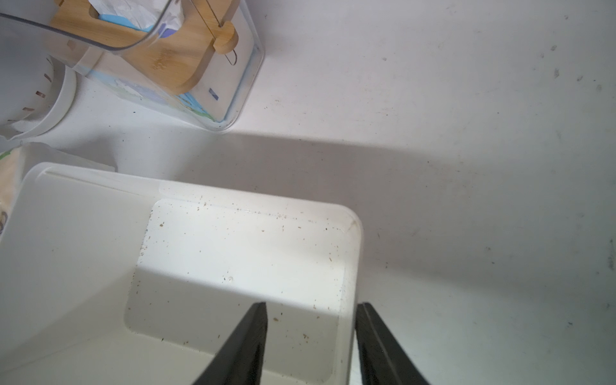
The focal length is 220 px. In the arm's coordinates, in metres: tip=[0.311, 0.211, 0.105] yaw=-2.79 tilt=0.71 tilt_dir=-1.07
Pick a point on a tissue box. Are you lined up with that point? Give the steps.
Tissue box: pixel (173, 61)
Going straight down, the gripper lands at: (324, 281)
Gap right in the picture ≈ -0.113 m
Gap up in the picture ≈ 0.160 m
Picture right, in the arm's axes = (cos(yaw), sin(yaw)) = (cos(-2.79), sin(-2.79)) = (-0.939, -0.344)
Picture up, in the arm's axes = (-sin(yaw), cos(yaw)) = (0.344, -0.939)
Move = gap right · picture right + gap up · picture up = -0.113 · (-0.939, -0.344) + 0.160 · (0.344, -0.939) = (0.161, -0.111) m
New position = tip + move = (0.311, 0.211) + (0.161, -0.111) = (0.472, 0.100) m
Distance to move = √(0.161² + (-0.111)²) = 0.196 m
Lined up (within 0.02 m)? 0.196 ≥ 0.02, so no
